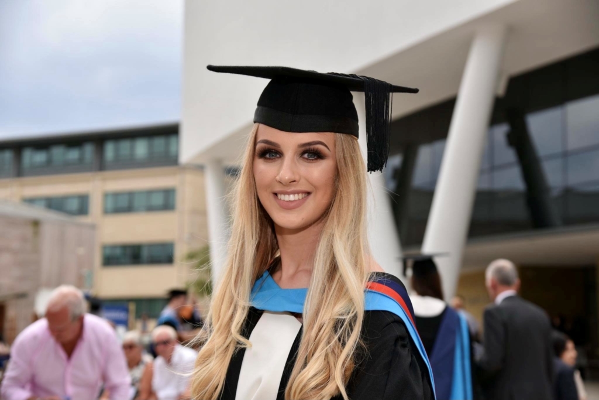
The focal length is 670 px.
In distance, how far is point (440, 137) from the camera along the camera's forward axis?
16297mm

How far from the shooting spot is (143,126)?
143ft

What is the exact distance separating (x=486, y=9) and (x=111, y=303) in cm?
3813

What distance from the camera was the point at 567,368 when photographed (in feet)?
18.8

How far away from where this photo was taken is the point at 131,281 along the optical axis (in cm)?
4316

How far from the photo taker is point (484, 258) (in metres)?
17.8

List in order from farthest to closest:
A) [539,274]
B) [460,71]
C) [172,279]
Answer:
[172,279], [539,274], [460,71]

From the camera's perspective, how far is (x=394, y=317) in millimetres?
1636

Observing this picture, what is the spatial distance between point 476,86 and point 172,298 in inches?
212

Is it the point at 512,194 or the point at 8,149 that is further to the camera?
the point at 8,149

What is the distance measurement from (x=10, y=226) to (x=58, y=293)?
20.2 metres

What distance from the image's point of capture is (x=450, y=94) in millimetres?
11609

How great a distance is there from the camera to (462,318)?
15.5ft

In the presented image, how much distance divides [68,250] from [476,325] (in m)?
20.6

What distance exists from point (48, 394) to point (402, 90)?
413 cm

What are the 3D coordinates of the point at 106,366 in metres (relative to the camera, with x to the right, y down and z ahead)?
(-1.49, 1.28, 5.16)

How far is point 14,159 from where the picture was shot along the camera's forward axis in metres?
47.0

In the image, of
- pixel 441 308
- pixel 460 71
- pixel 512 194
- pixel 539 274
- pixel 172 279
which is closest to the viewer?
pixel 441 308

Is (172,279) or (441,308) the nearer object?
(441,308)

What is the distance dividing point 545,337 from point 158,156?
40.6 m

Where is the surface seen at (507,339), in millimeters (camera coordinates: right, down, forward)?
(1640, 1103, 5293)

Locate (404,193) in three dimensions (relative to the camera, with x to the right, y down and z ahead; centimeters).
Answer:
(267, -16, 1706)

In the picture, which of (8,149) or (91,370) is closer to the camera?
(91,370)
